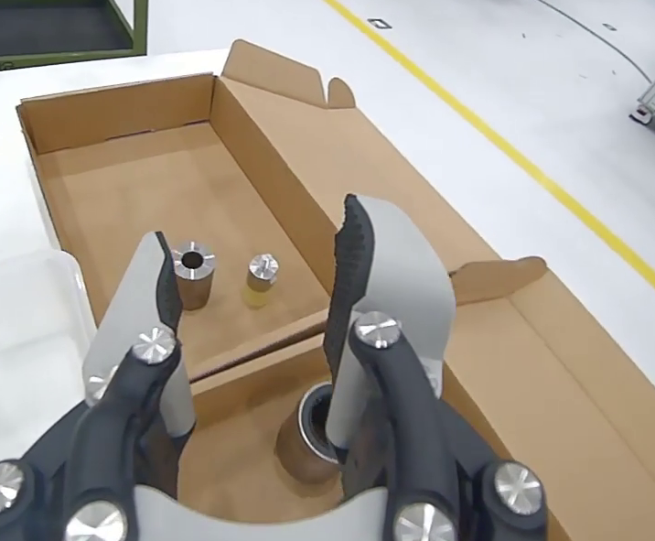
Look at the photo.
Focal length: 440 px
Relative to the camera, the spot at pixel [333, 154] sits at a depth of 51.6 centimetres.
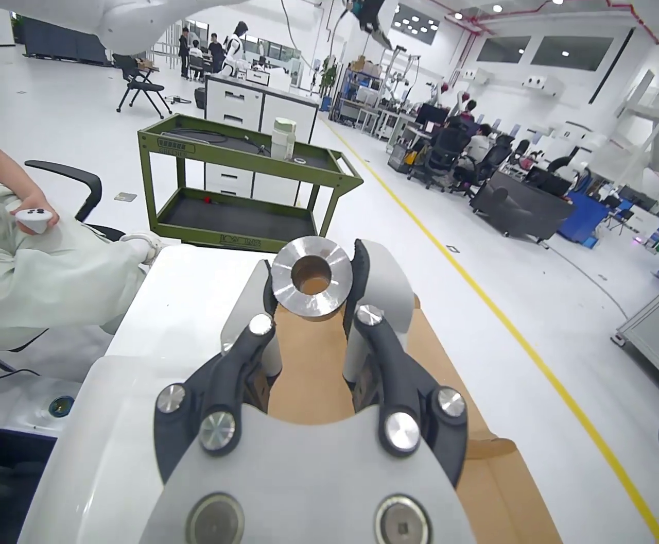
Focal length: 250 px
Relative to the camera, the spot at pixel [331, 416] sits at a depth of 39.9 centimetres.
